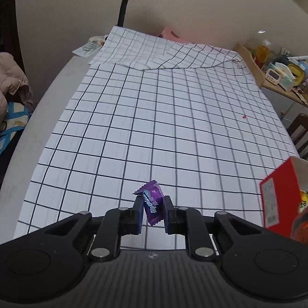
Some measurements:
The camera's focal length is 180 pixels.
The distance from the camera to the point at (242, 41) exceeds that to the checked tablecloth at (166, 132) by 38 cm.
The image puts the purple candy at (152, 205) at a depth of 13 cm.
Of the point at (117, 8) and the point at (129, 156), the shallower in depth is the point at (129, 156).
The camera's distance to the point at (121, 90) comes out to 45 cm.
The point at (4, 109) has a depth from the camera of 55 cm.
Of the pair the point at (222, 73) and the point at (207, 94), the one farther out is the point at (222, 73).
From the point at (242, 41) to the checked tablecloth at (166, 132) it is 85 cm.
